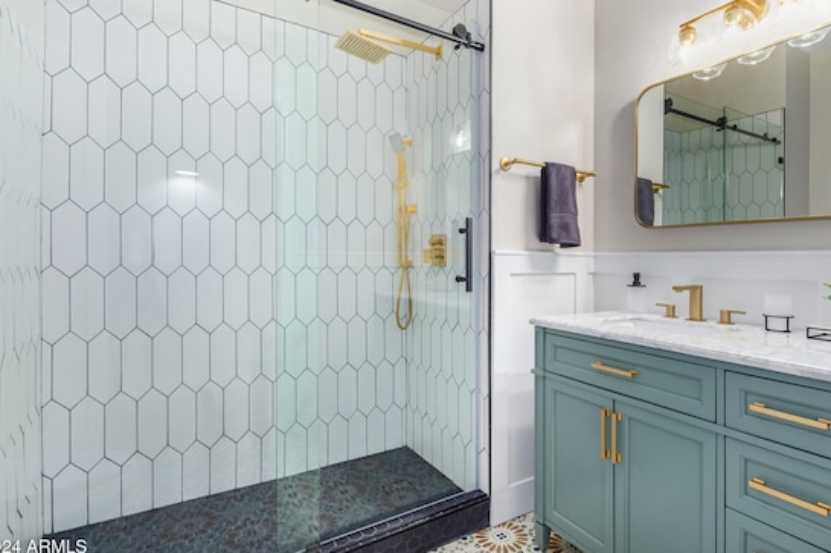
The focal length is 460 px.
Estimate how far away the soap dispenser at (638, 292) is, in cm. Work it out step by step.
Edges: (635, 271), (637, 312)
Physical size ~ 18.1 cm
Size in the image = sqrt((637 - 635)**2 + (312 - 271)**2) = 41 px
Distance from the camera = focal length * physical size / size in the image = 460 * 18.1 / 41 = 203.1 cm
